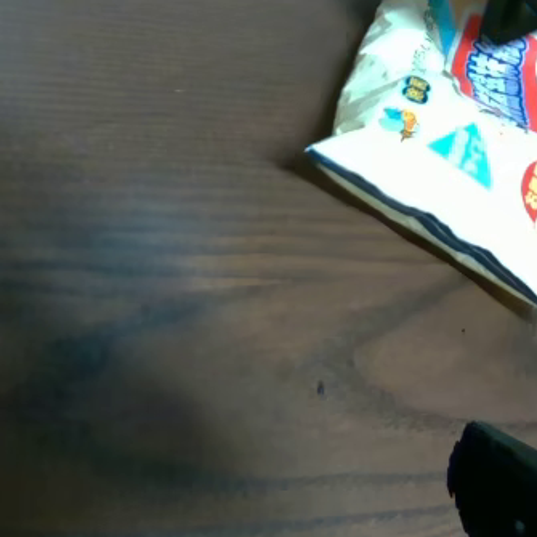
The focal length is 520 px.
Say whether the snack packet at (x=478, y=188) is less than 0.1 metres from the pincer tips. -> No
